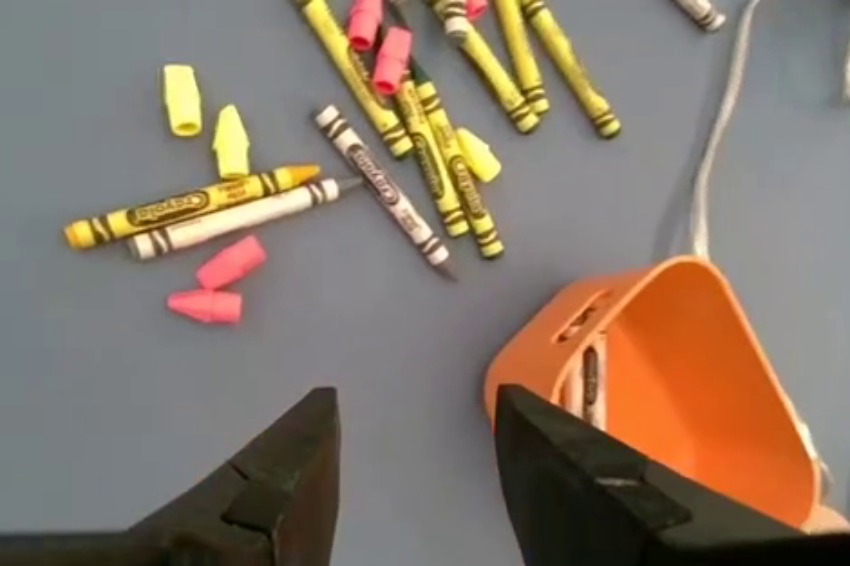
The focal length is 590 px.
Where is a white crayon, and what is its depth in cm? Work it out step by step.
Pixel: (154, 243)
Edges: (131, 250), (358, 183)
Size in the image = √((358 − 131)² + (250 − 183)²) = 237 px
Actual size ≈ 8.9 cm
Distance = focal length × actual size / size in the image = 590 × 8.9 / 237 = 22.2 cm
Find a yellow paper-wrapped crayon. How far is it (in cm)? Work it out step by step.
Pixel: (480, 217)
Edges: (419, 67), (495, 257)
Size in the image = √((495 − 419)² + (257 − 67)²) = 205 px
Actual size ≈ 8.4 cm
Distance = focal length × actual size / size in the image = 590 × 8.4 / 205 = 24.2 cm
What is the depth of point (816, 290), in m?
0.352
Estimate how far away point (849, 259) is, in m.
0.361
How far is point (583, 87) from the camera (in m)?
0.269
